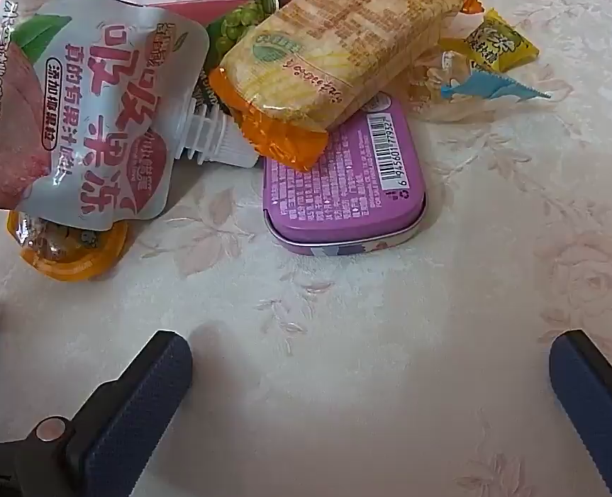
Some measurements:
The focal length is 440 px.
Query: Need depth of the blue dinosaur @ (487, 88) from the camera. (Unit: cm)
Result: 12cm
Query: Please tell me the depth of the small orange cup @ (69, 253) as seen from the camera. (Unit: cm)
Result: 13cm
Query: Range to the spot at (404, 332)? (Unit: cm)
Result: 12cm
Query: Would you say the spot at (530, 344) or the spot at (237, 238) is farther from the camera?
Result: the spot at (237, 238)
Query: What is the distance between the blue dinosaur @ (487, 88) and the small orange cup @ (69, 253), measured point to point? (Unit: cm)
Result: 14cm
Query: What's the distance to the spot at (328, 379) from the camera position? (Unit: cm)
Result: 11cm
